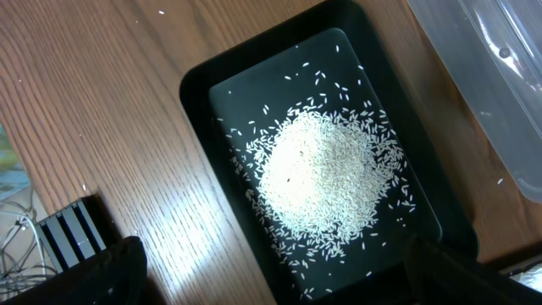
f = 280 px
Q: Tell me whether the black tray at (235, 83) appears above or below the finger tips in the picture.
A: above
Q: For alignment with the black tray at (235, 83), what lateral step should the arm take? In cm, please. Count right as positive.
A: -3.9
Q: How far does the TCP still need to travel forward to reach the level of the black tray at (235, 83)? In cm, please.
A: 21.9
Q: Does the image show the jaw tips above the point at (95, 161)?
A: no
